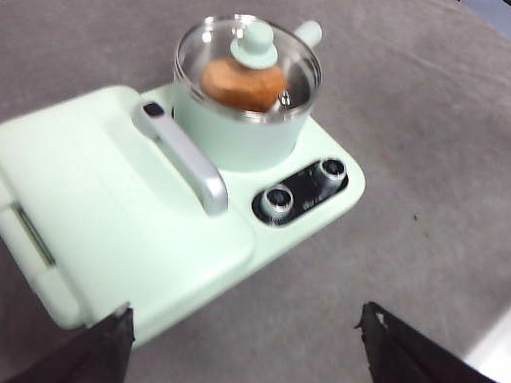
For a straight-on approach to the lid knob at (255, 51), shift the end effector 0.6 cm right and 6.5 cm up.
For the fingertips to be even with the lid knob at (255, 51), the arm must advance 37.1 cm.
